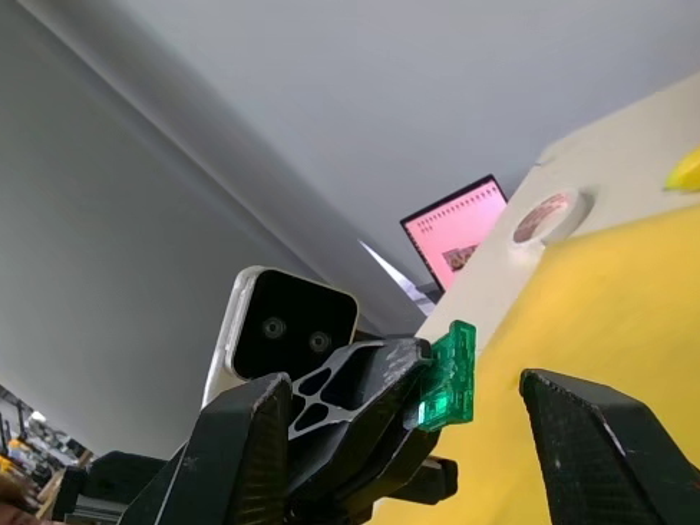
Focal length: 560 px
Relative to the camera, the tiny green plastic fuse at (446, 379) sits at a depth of 10 cm.
